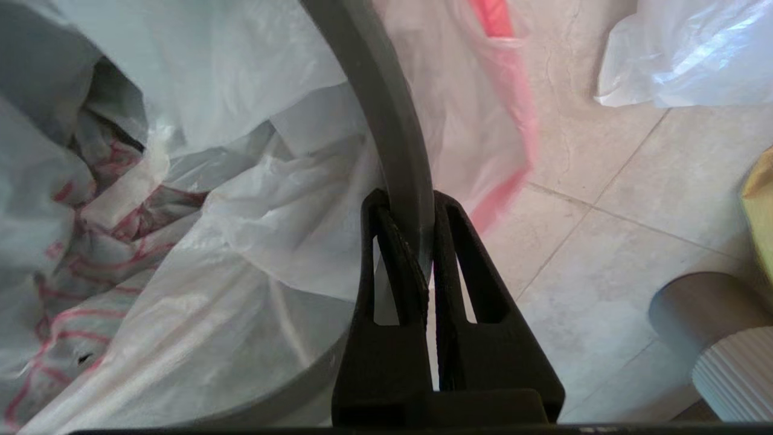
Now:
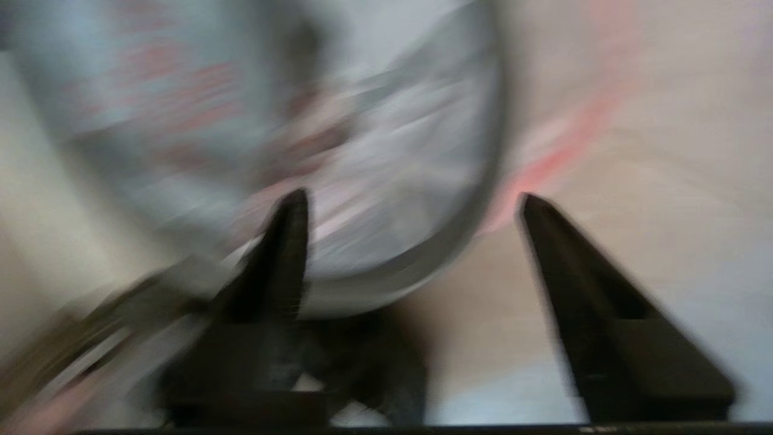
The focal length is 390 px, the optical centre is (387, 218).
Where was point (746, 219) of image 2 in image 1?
[584, 217]
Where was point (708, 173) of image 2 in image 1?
[553, 182]
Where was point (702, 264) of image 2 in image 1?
[557, 259]
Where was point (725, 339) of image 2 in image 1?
[580, 317]
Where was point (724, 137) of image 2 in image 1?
[561, 150]
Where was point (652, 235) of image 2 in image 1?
[517, 242]
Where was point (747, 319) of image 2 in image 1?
[593, 296]
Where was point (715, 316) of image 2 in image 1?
[572, 300]
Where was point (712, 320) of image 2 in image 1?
[569, 304]
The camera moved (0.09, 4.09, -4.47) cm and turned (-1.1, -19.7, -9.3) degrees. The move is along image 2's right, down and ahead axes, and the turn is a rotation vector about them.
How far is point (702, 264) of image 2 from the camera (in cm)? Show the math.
In image 1: (557, 259)
Lens distortion: small
Without the rotation = (557, 259) rotated by (1.1, 19.7, 9.3) degrees = (740, 307)
Shift in y = 307 - 264 = 43 px
Pixels from centre = 307 - 218 = 89 px
Depth = (focal length × move down - pixels from centre × move ahead) / shift = (390 × 4.09 - 89 × (-4.47)) / 43 = (1595.1 - (-397.83)) / 43 = 1992.93 / 43 = 46.3 cm
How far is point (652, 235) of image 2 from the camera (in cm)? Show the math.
In image 1: (517, 242)
Lens distortion: small
Without the rotation = (517, 242) rotated by (1.1, 19.7, 9.3) degrees = (685, 276)
Shift in y = 276 - 235 = 41 px
Pixels from centre = 276 - 218 = 58 px
Depth = (focal length × move down - pixels from centre × move ahead) / shift = (390 × 4.09 - 58 × (-4.47)) / 41 = (1595.1 - (-259.26)) / 41 = 1854.36 / 41 = 45.2 cm
